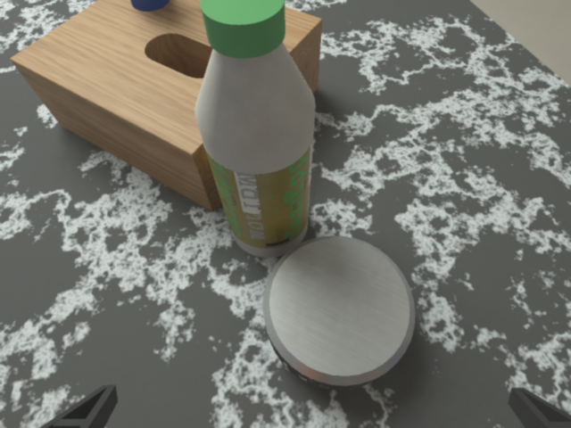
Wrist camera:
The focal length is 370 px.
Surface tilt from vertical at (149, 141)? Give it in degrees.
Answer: 0
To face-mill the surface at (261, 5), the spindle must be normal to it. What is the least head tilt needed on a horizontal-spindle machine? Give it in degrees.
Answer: 90
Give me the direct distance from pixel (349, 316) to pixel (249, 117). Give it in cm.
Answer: 12
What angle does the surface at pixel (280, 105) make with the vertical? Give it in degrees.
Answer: 25
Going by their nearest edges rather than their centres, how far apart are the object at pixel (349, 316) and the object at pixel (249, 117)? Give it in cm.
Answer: 1
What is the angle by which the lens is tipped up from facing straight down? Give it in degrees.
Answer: 30
